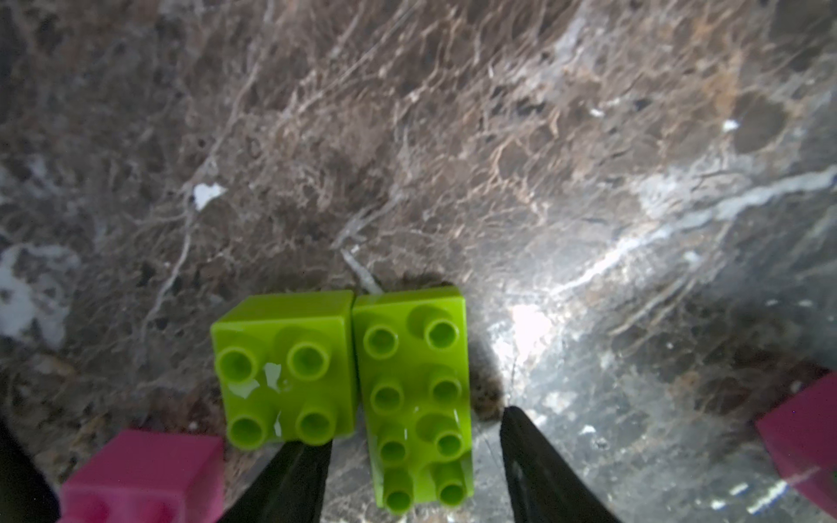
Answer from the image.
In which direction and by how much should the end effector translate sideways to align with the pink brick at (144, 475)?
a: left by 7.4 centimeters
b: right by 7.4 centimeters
a
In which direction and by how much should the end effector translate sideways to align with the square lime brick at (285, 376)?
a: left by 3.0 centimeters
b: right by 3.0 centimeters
a
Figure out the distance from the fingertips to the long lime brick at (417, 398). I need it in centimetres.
1.7 centimeters
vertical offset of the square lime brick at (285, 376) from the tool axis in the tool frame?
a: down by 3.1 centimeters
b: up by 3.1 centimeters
b
